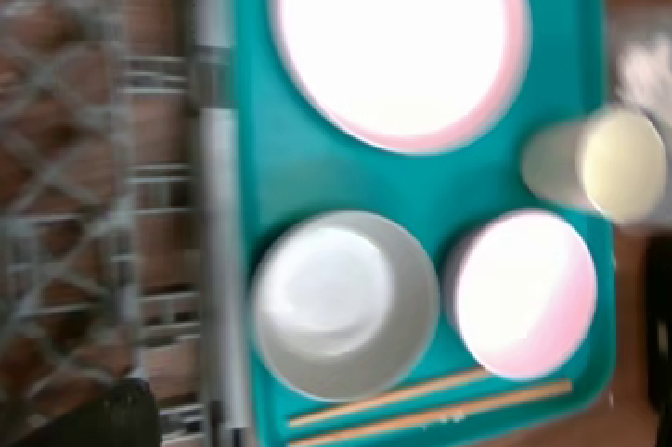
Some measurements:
**Question:** The smaller pink plate at (522, 280) — how far ahead of the fingertips along the approach axis (centimeters)?
**Answer:** 32.1 centimetres along the approach axis.

**Question:** The smaller pink plate at (522, 280) on the left side of the tool?
**Answer:** No.

**Question:** With 20 centimetres more along my pointing direction, would I still be short of the pale round bowl at (344, 290)?
**Answer:** Yes.

**Question:** sideways offset the pale round bowl at (344, 290) vs gripper
Use centimeters.
**Answer:** 4.6 centimetres left or so.

